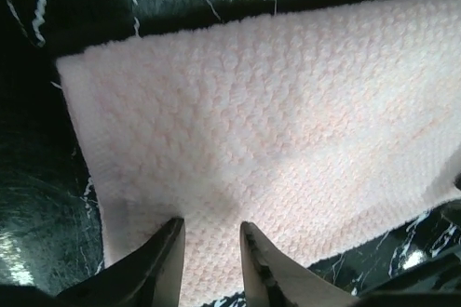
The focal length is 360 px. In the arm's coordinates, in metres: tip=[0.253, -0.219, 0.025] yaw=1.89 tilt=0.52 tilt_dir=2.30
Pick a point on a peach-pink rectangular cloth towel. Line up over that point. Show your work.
Peach-pink rectangular cloth towel: pixel (324, 126)
Where the gripper would land: (206, 224)
Offset right in the picture ≈ 0.048 m
Offset up in the picture ≈ 0.038 m
Picture right, in the arm's axes = (cos(yaw), sin(yaw)) = (cos(1.89), sin(1.89)) = (-0.314, 0.949)
Picture up, in the arm's axes = (-sin(yaw), cos(yaw)) = (-0.949, -0.314)
Move = offset right × picture right + offset up × picture up = 0.048 × (-0.314, 0.949) + 0.038 × (-0.949, -0.314) = (-0.051, 0.034) m
Goal = tip + move = (0.253, -0.219) + (-0.051, 0.034) = (0.202, -0.185) m
Length of the move = √((-0.051)² + 0.034²) = 0.061 m
Lined up to begin with (within 0.02 m)? 0.061 ≥ 0.02, so no
